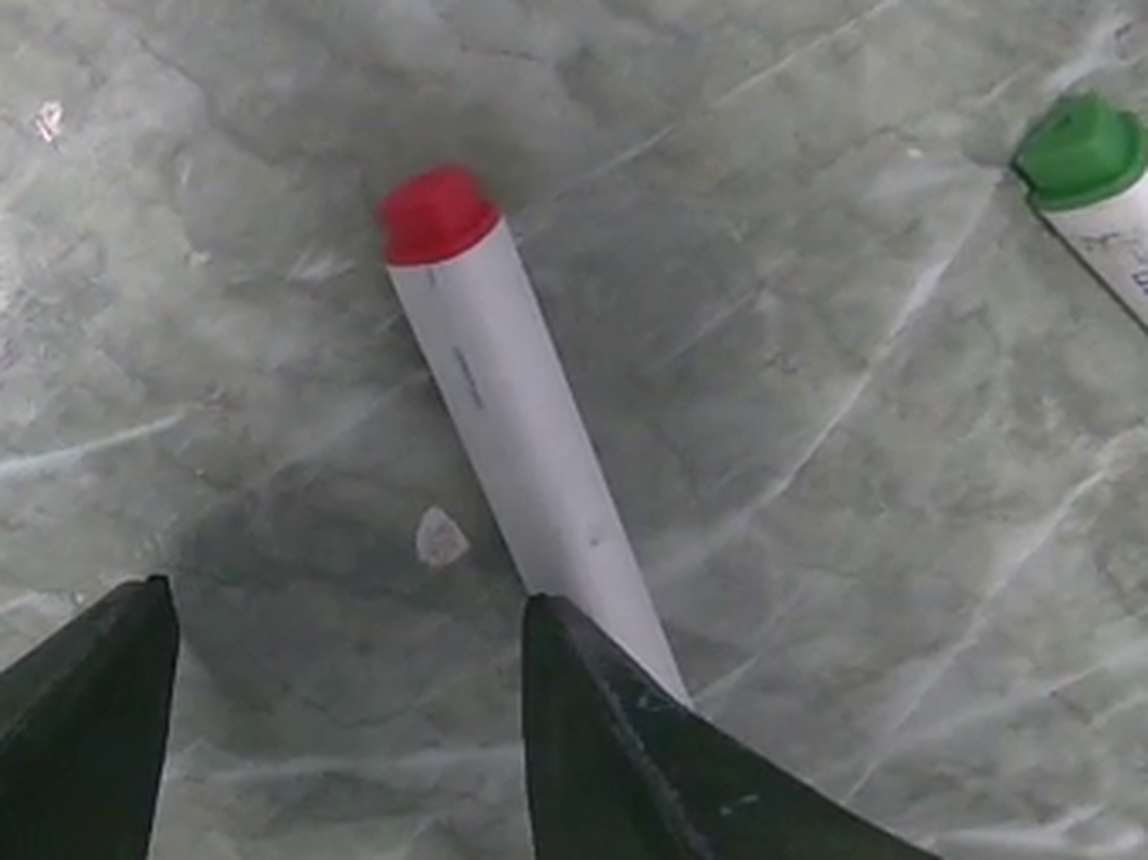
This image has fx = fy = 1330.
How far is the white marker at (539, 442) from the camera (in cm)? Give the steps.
Physical size ≈ 1.3 cm
Endpoints: (475, 468), (582, 426)
Apparent size = √((582 − 475)² + (468 − 426)²) = 115 px
Depth = focal length × physical size ÷ apparent size = 1330 × 1.3 ÷ 115 = 15.0 cm
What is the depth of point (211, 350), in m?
0.148
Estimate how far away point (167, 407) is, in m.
0.150
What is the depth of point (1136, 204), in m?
0.135
